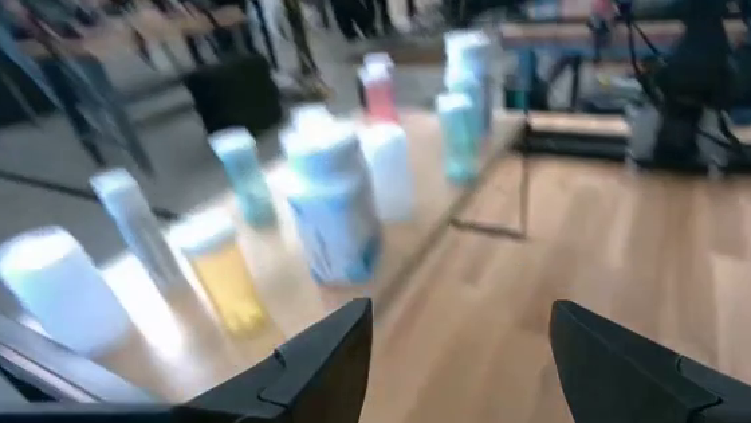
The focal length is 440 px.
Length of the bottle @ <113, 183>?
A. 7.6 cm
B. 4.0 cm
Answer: A
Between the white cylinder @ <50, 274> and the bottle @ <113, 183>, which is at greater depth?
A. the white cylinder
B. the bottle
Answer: B
